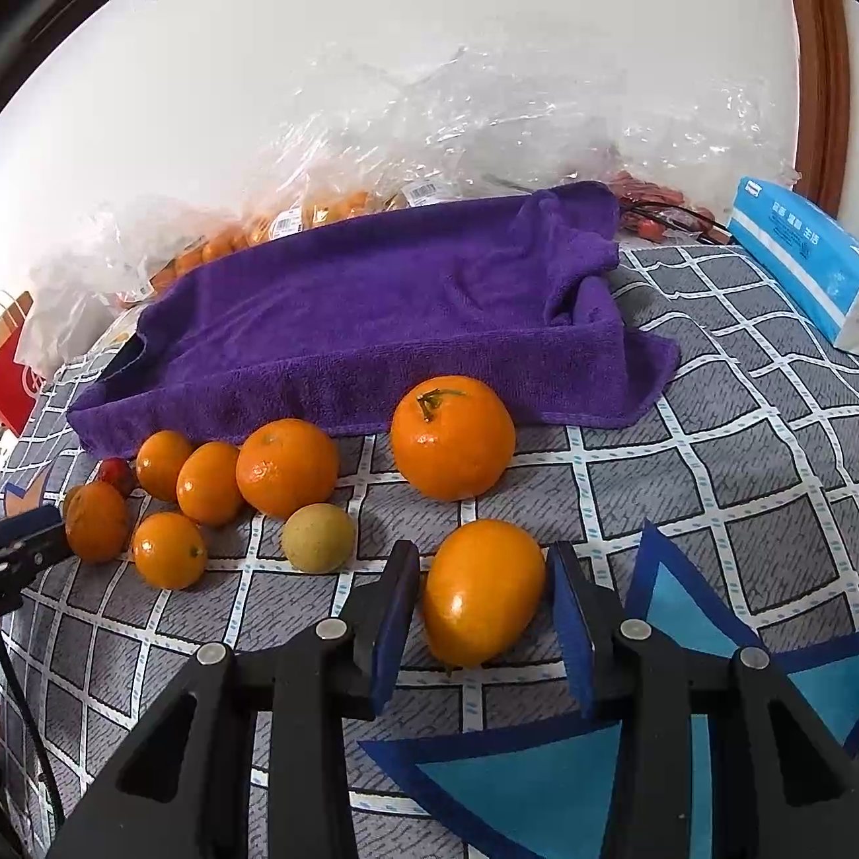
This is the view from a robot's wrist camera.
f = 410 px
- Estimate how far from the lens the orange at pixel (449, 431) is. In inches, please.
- I'd say 4.8 in.
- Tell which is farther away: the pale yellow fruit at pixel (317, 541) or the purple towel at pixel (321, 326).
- I'd go with the purple towel.
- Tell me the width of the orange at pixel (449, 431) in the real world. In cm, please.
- My estimate is 4.0 cm.
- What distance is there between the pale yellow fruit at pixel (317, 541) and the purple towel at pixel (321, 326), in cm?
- 15.8 cm or so.
